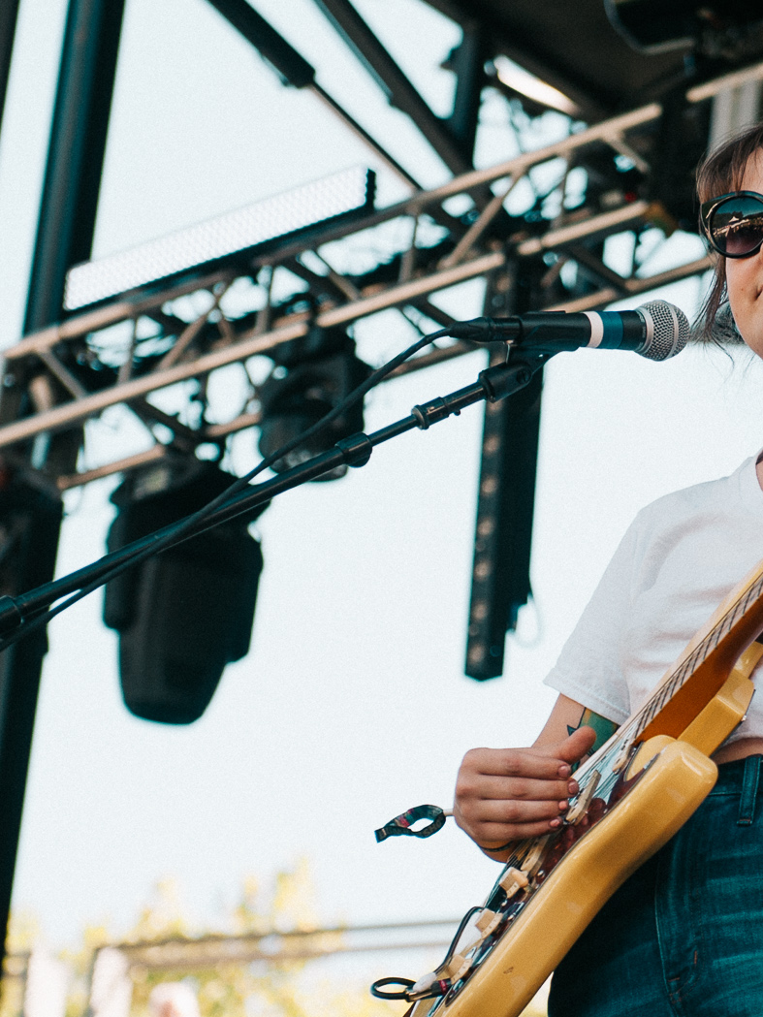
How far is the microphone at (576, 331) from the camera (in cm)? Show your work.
Edge pixels: (431, 337), (683, 314)
Real size across the view ≈ 27.4 cm
Size in the image = √((683 − 431)² + (337 − 314)²) = 253 px
Focal length ≈ 2020 px
Distance = focal length × real size / size in the image = 2020 × 27.4 / 253 = 218.8 cm
